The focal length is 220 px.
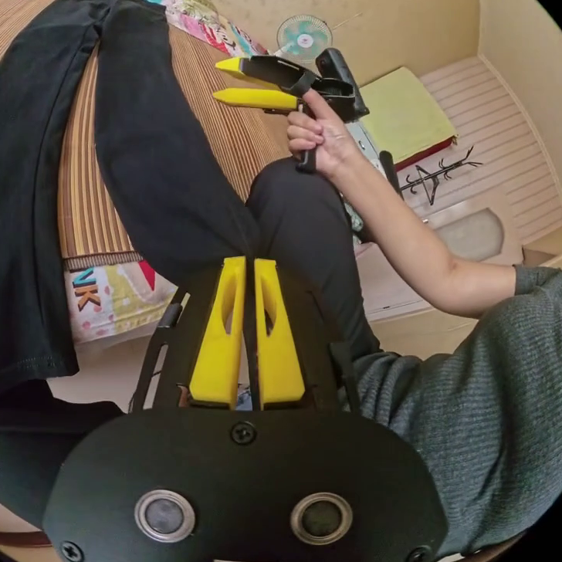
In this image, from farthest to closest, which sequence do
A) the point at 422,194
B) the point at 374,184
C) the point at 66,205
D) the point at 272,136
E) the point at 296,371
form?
the point at 422,194
the point at 272,136
the point at 374,184
the point at 66,205
the point at 296,371

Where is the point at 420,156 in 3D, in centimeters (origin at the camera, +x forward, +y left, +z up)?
(170.0, -141.5, 117.0)

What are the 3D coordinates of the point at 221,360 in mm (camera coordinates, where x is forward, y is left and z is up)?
(71, 20, -28)

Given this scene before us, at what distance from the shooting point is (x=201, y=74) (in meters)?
0.388

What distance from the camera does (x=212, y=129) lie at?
1.201 ft

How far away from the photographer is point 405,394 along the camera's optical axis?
0.238 meters

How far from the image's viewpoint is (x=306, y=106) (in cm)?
24.6

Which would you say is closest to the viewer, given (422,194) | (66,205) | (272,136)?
(66,205)

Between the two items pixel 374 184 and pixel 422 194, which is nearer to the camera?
pixel 374 184

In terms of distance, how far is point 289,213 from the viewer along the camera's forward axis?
0.295 m

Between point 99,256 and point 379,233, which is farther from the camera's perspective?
point 379,233

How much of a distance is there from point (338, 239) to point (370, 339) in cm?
18.4

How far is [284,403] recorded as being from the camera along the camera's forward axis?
2.48 inches

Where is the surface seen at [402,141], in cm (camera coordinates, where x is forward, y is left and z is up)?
(164.2, -119.9, 126.9)

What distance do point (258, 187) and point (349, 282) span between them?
0.201 m

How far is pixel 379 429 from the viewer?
5.2 cm

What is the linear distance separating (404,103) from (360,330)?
7.787ft

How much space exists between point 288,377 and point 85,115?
0.363 meters

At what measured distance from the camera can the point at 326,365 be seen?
0.074 m

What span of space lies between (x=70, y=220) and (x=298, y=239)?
274mm

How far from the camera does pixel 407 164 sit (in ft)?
5.904

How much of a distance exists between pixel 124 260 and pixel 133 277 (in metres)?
0.020

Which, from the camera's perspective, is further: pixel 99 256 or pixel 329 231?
pixel 329 231
